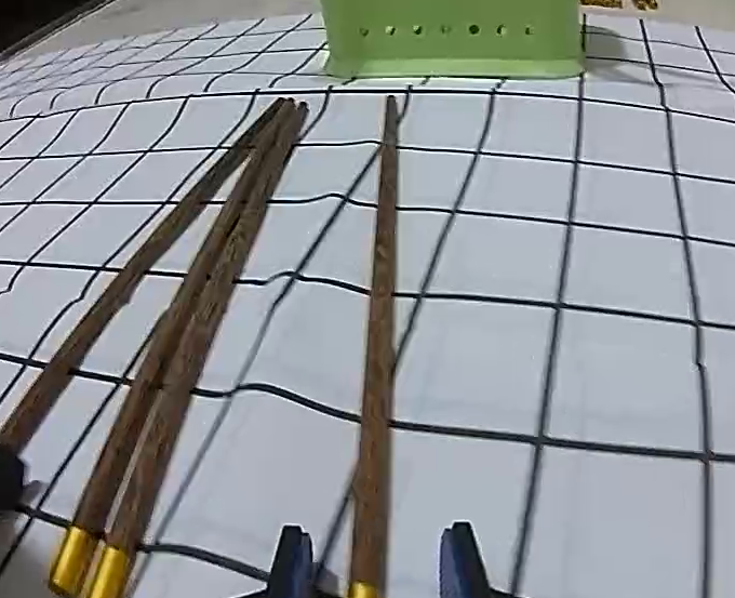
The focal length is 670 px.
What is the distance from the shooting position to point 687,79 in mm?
314

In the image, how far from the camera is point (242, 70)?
14.82 inches

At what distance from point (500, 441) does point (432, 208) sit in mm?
105

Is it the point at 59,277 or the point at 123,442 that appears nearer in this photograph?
the point at 123,442

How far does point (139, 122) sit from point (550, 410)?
27.5 cm

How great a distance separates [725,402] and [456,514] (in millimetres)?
74

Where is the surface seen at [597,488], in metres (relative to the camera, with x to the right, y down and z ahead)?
(0.050, 0.040, 0.135)

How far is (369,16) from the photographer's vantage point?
324 mm

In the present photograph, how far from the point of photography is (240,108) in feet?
1.07

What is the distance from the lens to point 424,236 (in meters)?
0.22

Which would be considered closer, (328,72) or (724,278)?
(724,278)

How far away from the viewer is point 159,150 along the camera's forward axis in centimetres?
30.5

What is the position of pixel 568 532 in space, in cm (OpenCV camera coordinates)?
(4.2, 4.8, 12.8)

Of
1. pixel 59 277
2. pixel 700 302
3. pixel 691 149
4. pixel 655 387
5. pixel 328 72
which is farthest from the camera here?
pixel 328 72

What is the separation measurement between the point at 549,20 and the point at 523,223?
0.15 metres

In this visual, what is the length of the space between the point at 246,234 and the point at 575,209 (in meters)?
0.11

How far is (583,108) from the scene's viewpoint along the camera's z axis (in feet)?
0.93

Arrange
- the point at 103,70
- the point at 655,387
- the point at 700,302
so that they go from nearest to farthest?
the point at 655,387
the point at 700,302
the point at 103,70

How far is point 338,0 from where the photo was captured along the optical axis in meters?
0.32

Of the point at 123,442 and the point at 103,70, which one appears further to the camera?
the point at 103,70

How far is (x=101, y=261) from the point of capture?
232 mm

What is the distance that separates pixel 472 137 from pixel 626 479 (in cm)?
17.4

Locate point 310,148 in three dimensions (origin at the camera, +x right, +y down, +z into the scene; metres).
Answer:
(-0.024, -0.064, 0.279)
